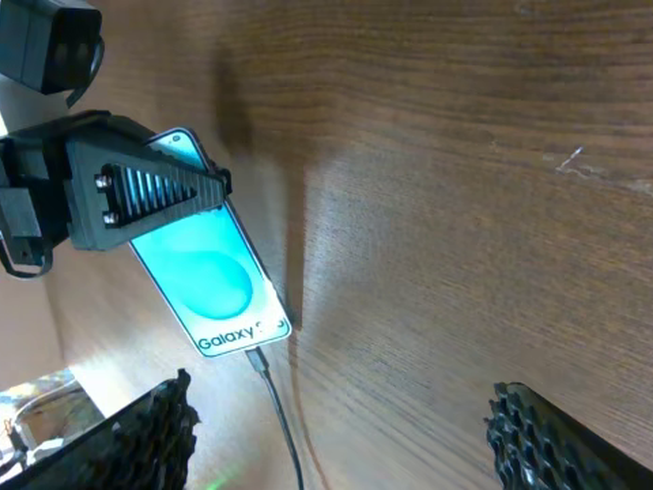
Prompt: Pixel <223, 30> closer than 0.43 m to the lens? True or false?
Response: True.

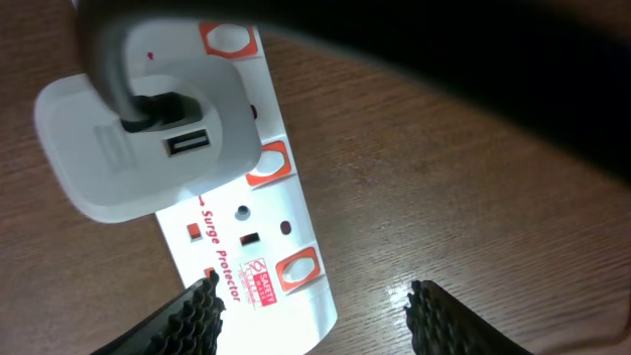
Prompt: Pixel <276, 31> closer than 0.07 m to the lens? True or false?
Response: False.

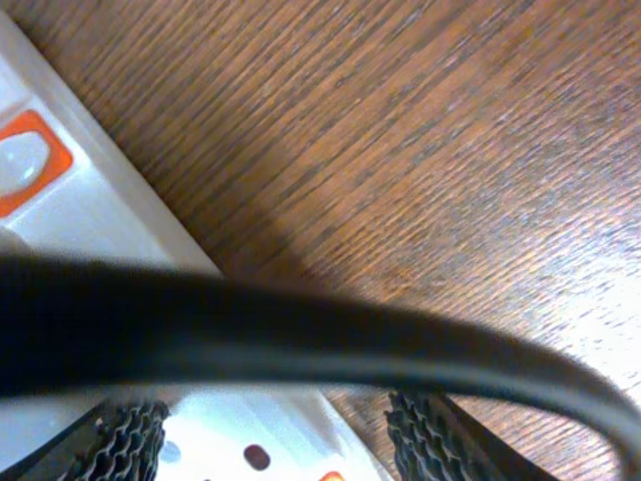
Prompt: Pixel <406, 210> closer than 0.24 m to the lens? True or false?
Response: True.

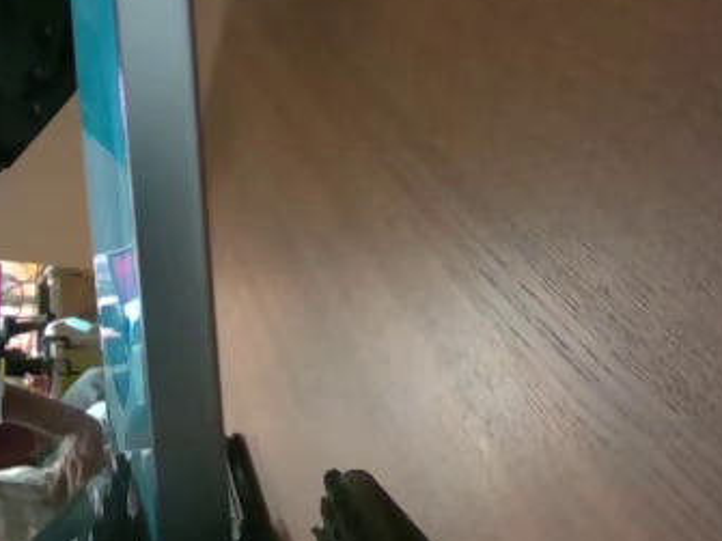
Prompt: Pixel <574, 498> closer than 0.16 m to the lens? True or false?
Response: False.

